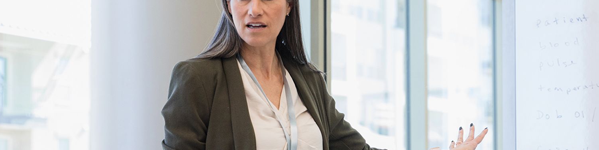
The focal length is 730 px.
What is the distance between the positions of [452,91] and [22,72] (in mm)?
1960

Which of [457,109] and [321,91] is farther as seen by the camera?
[457,109]

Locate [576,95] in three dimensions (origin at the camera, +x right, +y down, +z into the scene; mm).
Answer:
(880, 65, 2284)

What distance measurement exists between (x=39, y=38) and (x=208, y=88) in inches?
44.1

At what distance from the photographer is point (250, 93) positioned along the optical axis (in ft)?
5.81

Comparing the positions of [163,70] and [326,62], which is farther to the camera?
[326,62]

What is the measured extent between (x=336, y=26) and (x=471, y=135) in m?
1.44

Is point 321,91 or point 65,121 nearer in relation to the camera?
point 321,91

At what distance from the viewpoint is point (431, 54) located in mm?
3562

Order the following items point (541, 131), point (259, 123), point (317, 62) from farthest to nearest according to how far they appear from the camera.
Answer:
1. point (317, 62)
2. point (541, 131)
3. point (259, 123)

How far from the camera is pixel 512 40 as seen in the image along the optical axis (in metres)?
2.47

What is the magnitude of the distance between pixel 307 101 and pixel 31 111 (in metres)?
1.13

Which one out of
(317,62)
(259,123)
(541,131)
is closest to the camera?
(259,123)

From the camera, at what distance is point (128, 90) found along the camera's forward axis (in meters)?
2.57

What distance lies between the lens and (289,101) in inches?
72.5

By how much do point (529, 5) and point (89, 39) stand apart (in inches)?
62.0

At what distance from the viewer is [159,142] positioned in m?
2.59

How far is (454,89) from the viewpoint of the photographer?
138 inches

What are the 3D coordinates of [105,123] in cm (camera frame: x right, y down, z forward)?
(-68, 17, 259)

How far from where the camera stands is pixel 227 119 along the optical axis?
5.55 ft

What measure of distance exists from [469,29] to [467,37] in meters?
0.04

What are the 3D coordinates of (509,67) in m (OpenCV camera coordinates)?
(0.72, -0.03, 2.47)

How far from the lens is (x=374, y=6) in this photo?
12.0 ft
